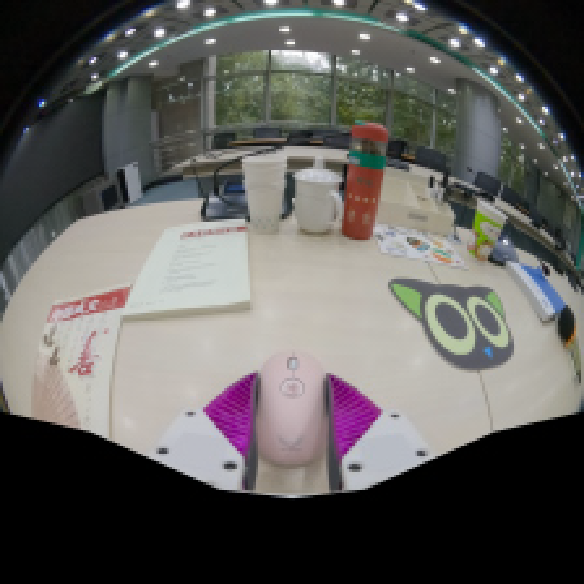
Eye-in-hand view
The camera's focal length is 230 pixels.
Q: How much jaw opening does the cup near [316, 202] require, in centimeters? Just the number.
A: 7.7
